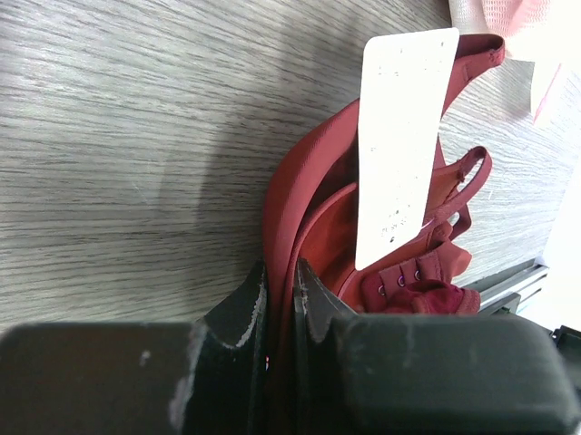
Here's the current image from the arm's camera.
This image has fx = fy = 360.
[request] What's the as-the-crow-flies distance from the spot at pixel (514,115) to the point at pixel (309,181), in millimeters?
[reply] approximately 295 mm
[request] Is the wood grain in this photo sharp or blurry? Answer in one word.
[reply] Sharp
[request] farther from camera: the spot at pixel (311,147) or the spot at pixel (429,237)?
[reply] the spot at pixel (429,237)
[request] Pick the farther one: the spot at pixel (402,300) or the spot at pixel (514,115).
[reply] the spot at pixel (514,115)
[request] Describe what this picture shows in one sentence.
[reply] A black gripper is at a dark red fabric item with a blank white tag, on a grey wood-grain surface with some pale pink and white material in the corner.
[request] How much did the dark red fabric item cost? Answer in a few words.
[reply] Can't tell from the photo.
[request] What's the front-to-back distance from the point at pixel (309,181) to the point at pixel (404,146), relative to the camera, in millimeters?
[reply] approximately 23 mm
